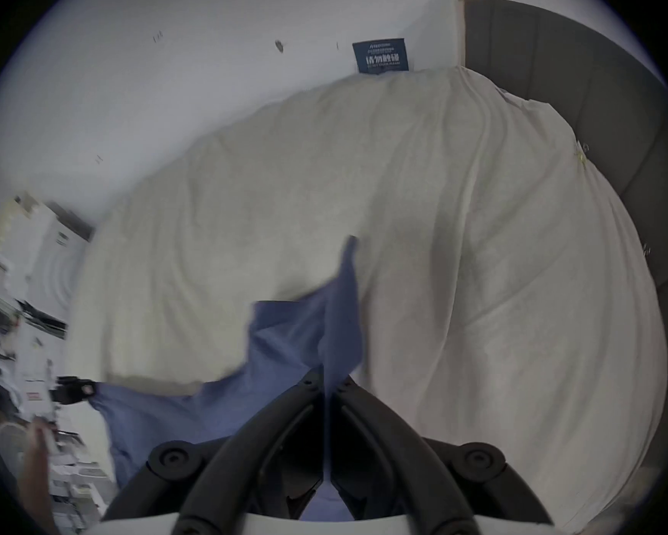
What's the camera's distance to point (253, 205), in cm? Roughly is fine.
The depth is 36 cm.
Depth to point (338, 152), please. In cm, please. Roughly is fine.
35 cm or so.
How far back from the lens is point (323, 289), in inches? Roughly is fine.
Roughly 9 in from the viewpoint.
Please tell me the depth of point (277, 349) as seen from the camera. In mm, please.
The camera is 225 mm from point (277, 349).
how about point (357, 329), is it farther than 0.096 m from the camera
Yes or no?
yes
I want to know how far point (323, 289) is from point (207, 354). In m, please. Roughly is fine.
Approximately 0.20 m.
